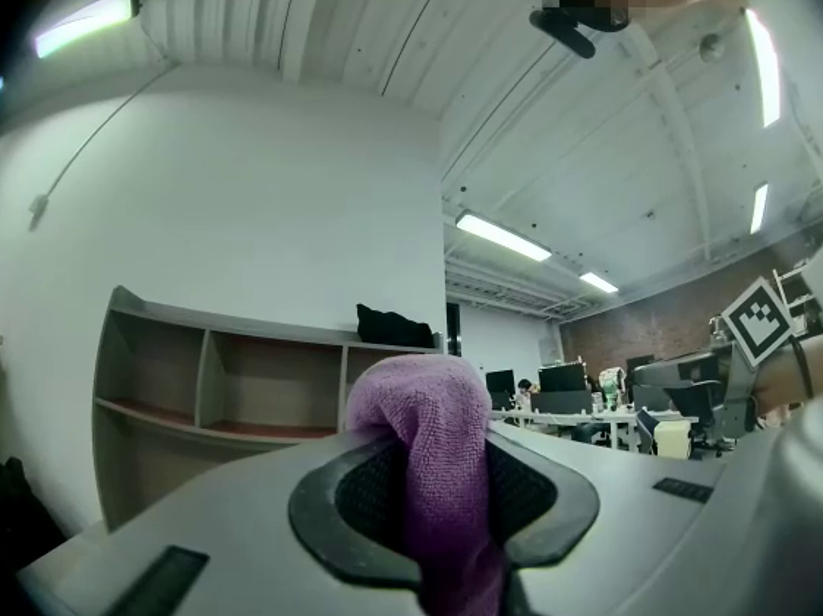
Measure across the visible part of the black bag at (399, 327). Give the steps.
True size ≈ 20.5 cm
Edges: (359, 323), (430, 330)
Size in the image = √((430 − 359)² + (330 − 323)²) = 71 px
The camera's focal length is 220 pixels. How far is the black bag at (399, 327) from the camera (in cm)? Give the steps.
Distance from the camera = focal length × true size ÷ size in the image = 220 × 20.5 ÷ 71 = 63.5 cm
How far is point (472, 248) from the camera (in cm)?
291.0
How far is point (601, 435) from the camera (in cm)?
242.1
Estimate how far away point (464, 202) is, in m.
2.16
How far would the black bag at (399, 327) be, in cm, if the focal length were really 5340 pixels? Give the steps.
Distance from the camera = focal length × true size ÷ size in the image = 5340 × 20.5 ÷ 71 = 1541.8 cm
